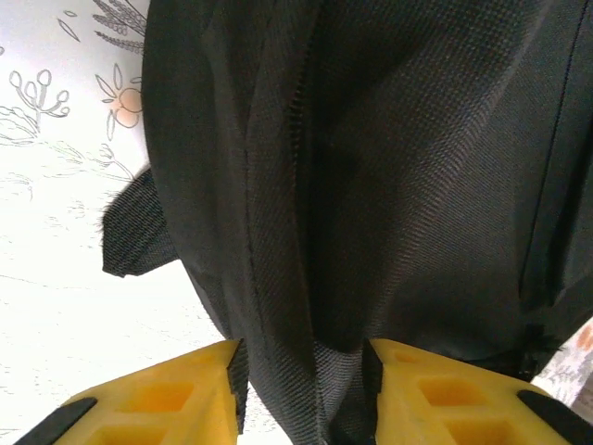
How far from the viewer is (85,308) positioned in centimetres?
17.8

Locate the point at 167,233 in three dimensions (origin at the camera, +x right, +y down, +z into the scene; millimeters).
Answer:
(-67, 5, 182)

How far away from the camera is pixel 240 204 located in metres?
0.097

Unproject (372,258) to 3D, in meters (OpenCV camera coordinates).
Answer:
(0.020, 0.010, 0.101)

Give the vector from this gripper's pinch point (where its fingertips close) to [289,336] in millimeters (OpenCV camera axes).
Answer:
(-4, -5, -1)

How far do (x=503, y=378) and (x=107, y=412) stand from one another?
0.072 m

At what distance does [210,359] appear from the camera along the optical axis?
0.079 metres

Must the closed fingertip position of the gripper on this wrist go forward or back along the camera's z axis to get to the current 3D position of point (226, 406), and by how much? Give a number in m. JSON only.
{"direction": "back", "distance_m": 0.018}

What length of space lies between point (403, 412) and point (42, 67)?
0.173 meters

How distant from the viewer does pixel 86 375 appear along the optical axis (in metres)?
0.188

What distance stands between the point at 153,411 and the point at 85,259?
12.7 cm

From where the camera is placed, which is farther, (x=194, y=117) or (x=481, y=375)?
(x=194, y=117)

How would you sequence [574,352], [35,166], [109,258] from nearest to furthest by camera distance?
1. [35,166]
2. [109,258]
3. [574,352]

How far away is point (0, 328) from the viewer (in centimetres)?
16.2

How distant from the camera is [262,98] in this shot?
8.3 centimetres

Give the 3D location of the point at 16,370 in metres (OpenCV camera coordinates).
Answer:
(-0.135, 0.070, 0.170)

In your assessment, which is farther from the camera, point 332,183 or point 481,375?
point 332,183

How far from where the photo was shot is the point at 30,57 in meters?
0.139

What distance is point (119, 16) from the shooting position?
0.149 m

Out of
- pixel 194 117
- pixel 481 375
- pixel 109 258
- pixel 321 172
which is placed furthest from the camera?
pixel 109 258

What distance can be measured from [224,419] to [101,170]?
5.23 inches

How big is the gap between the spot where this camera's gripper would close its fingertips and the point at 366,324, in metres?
0.023

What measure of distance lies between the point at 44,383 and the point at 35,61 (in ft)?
0.493

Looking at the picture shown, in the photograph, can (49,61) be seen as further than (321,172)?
Yes

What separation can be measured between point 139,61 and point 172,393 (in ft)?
0.472

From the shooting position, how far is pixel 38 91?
14.4cm

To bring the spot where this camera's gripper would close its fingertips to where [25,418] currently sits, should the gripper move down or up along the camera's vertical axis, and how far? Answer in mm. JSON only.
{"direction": "down", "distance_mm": 64}
